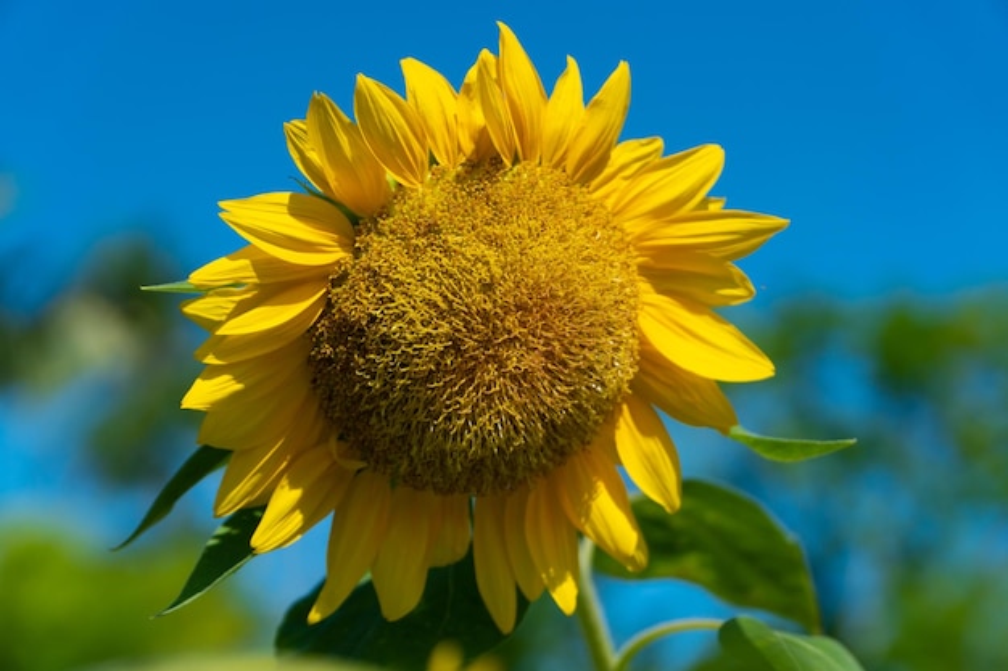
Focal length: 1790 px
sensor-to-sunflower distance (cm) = 55
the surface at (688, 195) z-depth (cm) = 57
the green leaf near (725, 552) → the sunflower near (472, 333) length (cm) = 15
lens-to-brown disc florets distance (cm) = 55
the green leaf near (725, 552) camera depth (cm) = 64
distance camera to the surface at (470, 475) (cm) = 56
